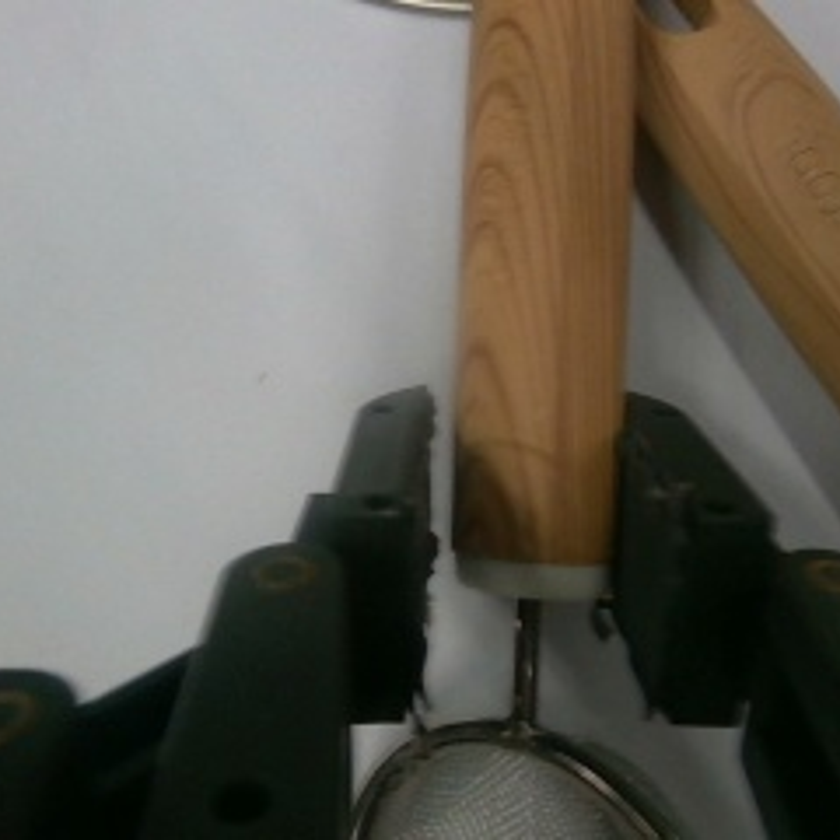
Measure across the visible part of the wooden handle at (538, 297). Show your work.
True span: about 1.9 cm
Edges: (464, 294), (625, 301)
Apparent span = sqrt((625 - 464)^2 + (301 - 294)^2) = 161 px
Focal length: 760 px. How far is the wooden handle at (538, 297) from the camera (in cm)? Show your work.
Depth = focal length * true span / apparent span = 760 * 1.9 / 161 = 9.0 cm
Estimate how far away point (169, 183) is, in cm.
13.5
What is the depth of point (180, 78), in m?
0.136
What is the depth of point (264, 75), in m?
0.133
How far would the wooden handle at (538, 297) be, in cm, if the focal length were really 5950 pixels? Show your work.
Depth = focal length * true span / apparent span = 5950 * 1.9 / 161 = 70.2 cm
